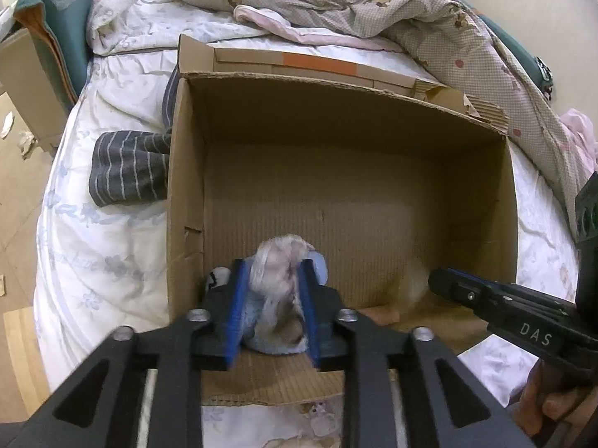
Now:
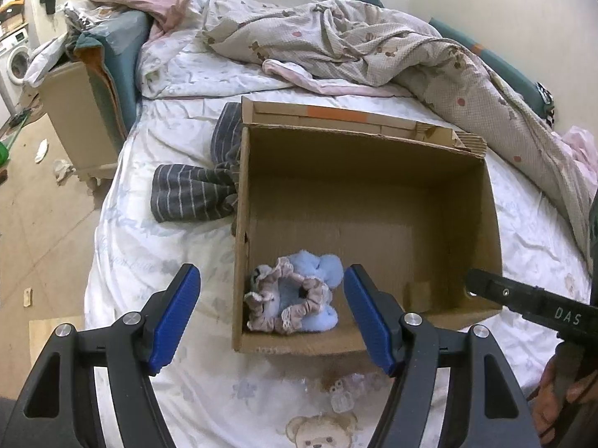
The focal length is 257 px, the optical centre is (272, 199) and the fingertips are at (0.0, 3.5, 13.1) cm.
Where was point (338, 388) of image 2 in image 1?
[319, 409]
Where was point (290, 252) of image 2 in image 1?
[257, 242]
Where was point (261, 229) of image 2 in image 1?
[220, 212]
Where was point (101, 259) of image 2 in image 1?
[42, 256]
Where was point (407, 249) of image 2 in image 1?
[405, 234]
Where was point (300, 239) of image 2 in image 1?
[271, 225]
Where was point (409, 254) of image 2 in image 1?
[406, 241]
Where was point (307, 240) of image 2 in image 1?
[280, 226]
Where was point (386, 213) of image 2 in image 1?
[381, 189]
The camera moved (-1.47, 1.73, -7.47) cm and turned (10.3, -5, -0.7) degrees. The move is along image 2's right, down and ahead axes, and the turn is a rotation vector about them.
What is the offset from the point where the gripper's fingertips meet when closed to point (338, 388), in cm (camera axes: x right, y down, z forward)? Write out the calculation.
Same point in image 1: (319, 409)
Lens distortion: too large to triangulate
Estimated depth ≈ 19.9 cm
Right of the camera ≈ 6.6 cm
Down from the camera ≈ 19.0 cm
Offset = (right, down, depth) - fingertips = (6.6, 19.0, 19.9) - (0.0, 3.5, 13.1) = (6.6, 15.5, 6.8) cm
Would closing now pinch that exact spot? no
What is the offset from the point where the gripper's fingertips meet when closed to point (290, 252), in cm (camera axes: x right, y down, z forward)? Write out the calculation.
Same point in image 1: (257, 242)
Lens distortion: small
Corrected for the turn = (257, 242) rotated by (-10.3, 5, 0.7) degrees = (278, 291)
Parallax in y = 291 - 252 = 39 px
Pixels from centre = 291 - 199 = 92 px
Depth = (focal length · move down - pixels from centre · move ahead) / parallax = (257 · 1.73 - 92 · (-7.47)) / 39 = (444.61 - (-687.24)) / 39 = 1131.85 / 39 = 29.0 cm
Right of the camera = (x - centre x) · depth / focal length = (290 - 272) · 29.0 / 257 = 2.0 cm
Down from the camera = (y - centre y) · depth / focal length = (252 - 199) · 29.0 / 257 = 6.0 cm
Offset = (right, down, depth) - fingertips = (2.0, 6.0, 29.0) - (0.0, 3.5, 13.1) = (2.0, 2.5, 15.9) cm
Would closing now pinch that exact spot? no
